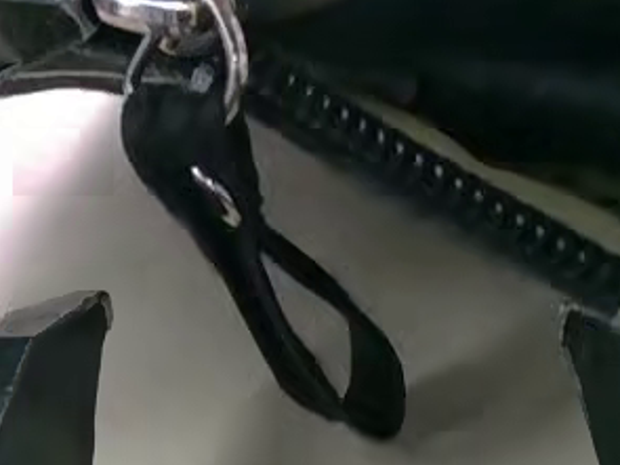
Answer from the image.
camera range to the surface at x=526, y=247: 7.2 cm
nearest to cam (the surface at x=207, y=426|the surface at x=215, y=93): the surface at x=215, y=93
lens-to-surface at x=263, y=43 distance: 7.5 cm
